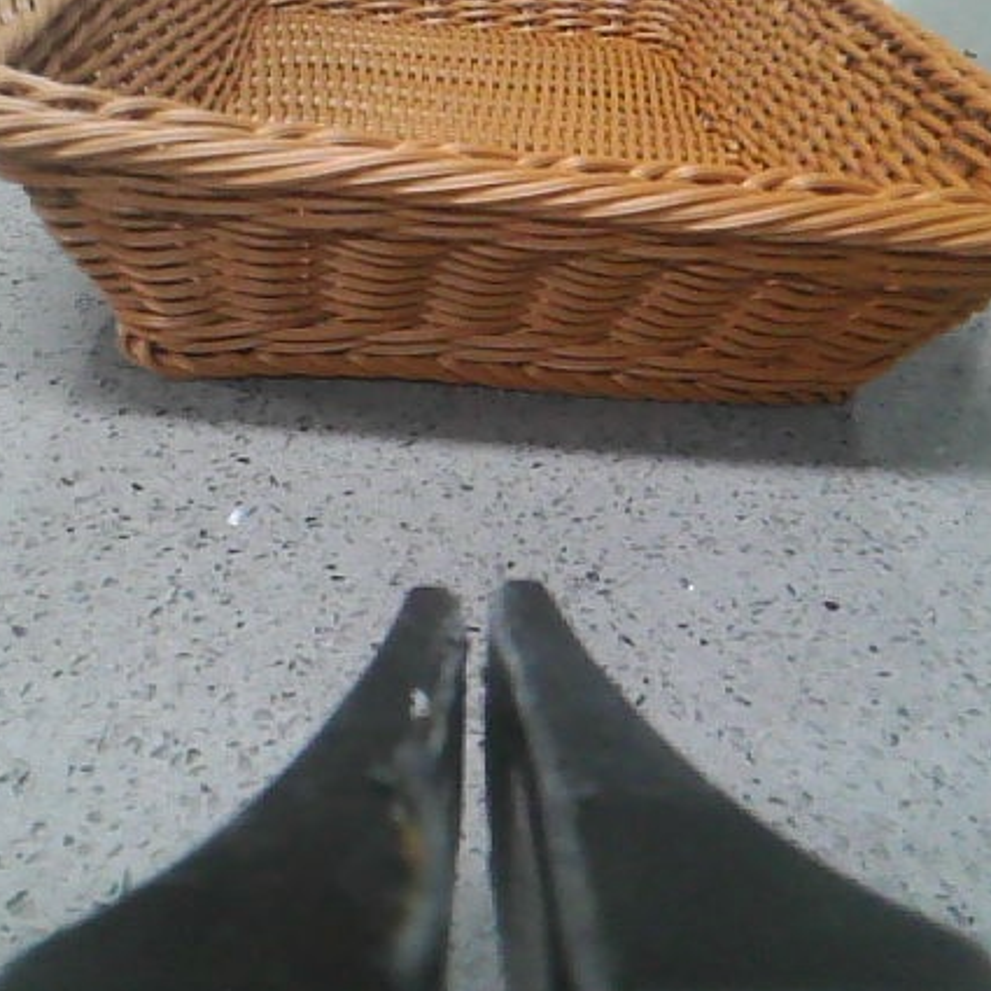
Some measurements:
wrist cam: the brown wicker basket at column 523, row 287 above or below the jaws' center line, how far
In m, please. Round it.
Up 0.01 meters.
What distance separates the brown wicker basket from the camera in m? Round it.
0.24 meters.
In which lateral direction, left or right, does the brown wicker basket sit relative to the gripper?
Right.
